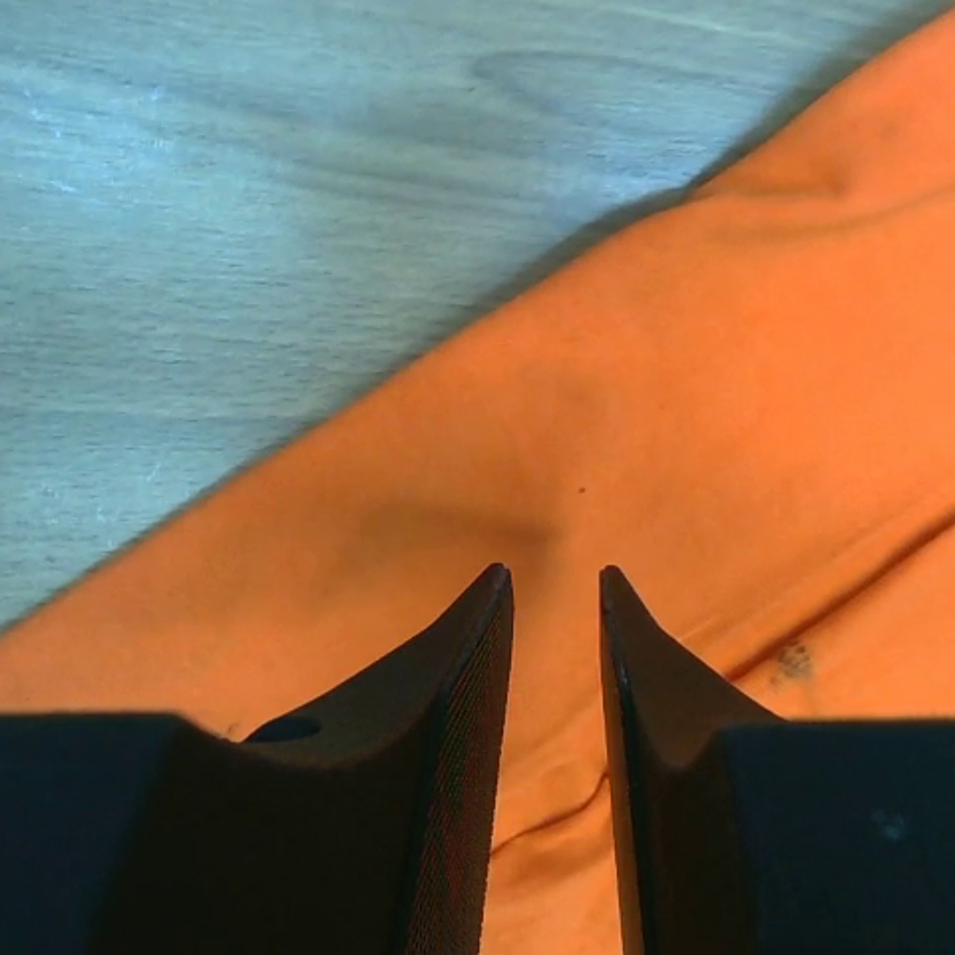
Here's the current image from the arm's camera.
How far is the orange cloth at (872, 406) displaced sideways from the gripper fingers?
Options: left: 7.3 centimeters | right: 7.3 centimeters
right: 7.3 centimeters

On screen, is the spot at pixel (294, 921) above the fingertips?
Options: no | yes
no

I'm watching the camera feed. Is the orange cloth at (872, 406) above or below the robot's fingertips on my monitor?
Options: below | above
above

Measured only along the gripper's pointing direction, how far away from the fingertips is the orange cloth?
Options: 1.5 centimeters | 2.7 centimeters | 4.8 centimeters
4.8 centimeters

